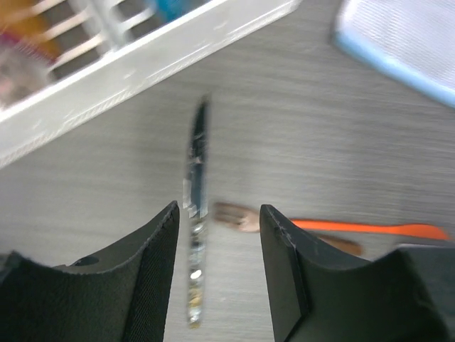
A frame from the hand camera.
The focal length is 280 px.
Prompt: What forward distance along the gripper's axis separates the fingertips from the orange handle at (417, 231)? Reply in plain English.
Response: 58 mm along the approach axis.

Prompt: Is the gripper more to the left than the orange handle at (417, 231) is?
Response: yes

